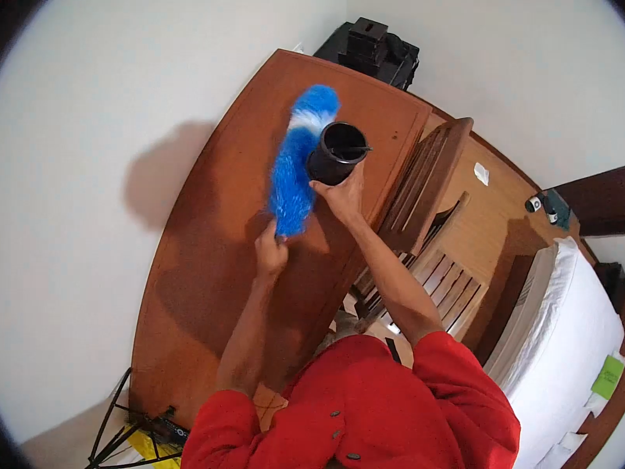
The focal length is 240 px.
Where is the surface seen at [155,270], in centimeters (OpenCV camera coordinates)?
(-53.8, 11.8, 69.3)

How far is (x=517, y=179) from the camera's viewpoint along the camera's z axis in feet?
4.214

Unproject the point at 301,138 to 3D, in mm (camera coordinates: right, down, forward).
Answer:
(-28, -232, 549)

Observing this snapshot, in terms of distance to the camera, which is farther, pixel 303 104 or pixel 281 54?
pixel 281 54

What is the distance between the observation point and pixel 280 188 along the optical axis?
0.548 meters

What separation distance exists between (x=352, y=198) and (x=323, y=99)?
0.300m

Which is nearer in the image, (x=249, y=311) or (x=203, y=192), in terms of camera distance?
(x=249, y=311)

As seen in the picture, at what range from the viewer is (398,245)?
53.0 cm

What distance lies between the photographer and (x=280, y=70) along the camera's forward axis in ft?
2.179

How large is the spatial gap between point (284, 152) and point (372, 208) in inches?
10.66

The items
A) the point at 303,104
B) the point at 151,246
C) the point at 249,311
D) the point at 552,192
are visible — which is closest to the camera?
the point at 249,311

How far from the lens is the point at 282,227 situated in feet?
1.803

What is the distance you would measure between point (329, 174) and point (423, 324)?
1.073ft

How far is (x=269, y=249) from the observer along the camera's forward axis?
0.513m

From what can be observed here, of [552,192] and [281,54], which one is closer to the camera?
[281,54]

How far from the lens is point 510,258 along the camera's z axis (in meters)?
1.239

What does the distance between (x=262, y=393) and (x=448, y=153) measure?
2.809 ft

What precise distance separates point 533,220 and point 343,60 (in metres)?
1.672

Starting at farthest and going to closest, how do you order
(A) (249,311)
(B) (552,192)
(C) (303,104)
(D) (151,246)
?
(B) (552,192) > (D) (151,246) > (C) (303,104) > (A) (249,311)

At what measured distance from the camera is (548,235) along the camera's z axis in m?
1.187

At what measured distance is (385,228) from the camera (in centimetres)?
59.9

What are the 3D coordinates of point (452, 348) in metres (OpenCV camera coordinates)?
(0.193, 0.158, 0.268)

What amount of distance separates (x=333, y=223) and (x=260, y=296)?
0.914 ft
